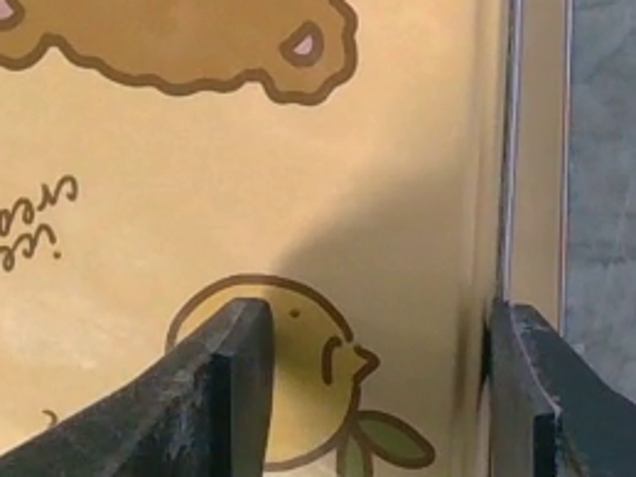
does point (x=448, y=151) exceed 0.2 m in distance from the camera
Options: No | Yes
No
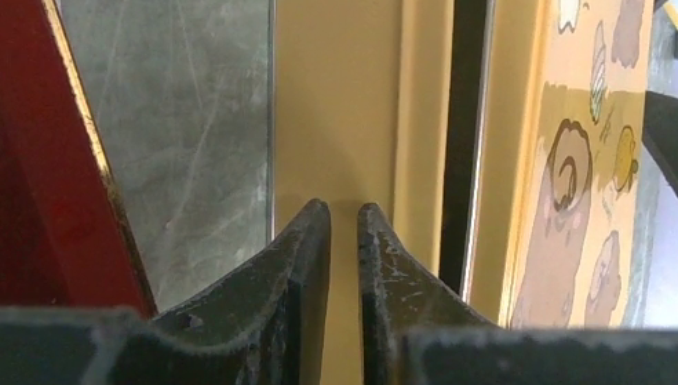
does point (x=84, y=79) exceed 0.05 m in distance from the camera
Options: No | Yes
Yes
